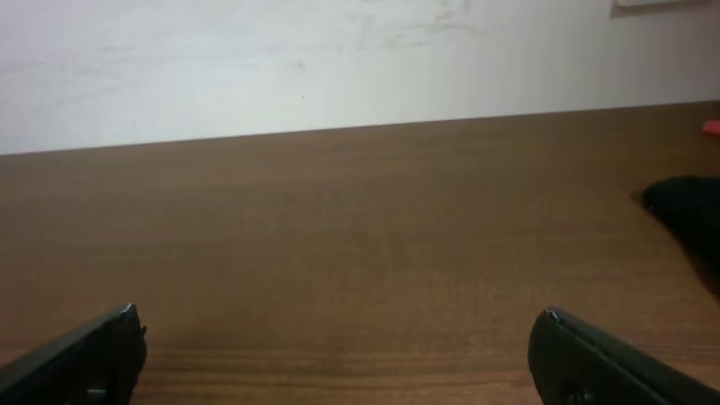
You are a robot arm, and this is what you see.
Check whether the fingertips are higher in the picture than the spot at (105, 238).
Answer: No
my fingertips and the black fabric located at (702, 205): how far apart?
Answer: About 400 mm
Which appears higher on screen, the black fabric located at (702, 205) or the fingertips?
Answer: The black fabric located at (702, 205)
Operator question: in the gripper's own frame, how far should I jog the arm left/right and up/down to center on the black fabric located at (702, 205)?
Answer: Right: 307 mm; down: 98 mm
